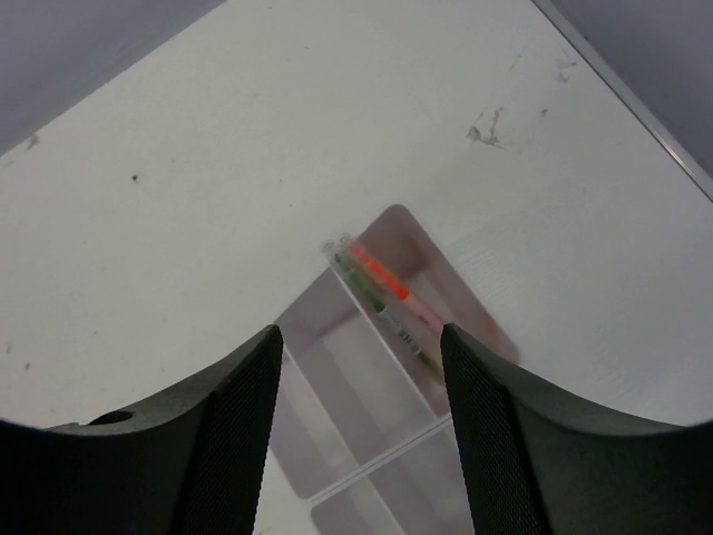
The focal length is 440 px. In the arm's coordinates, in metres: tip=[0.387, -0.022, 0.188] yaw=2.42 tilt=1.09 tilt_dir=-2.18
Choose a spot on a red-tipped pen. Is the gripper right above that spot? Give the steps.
Red-tipped pen: pixel (387, 279)
Where the gripper would land: (393, 339)
Error right in the image ≈ -0.004 m
Error up in the image ≈ 0.032 m
Image right, in the arm's axes = (cos(yaw), sin(yaw)) = (cos(2.42), sin(2.42)) = (-0.751, 0.661)
Image up, in the arm's axes = (-sin(yaw), cos(yaw)) = (-0.661, -0.751)
Move = error right × image right + error up × image up = -0.004 × (-0.751, 0.661) + 0.032 × (-0.661, -0.751) = (-0.018, -0.027) m
Goal = tip + move = (0.387, -0.022) + (-0.018, -0.027) = (0.369, -0.049) m
Length of the move = √((-0.018)² + (-0.027)²) = 0.032 m
Lined up (within 0.02 m)? 0.032 ≥ 0.02, so no
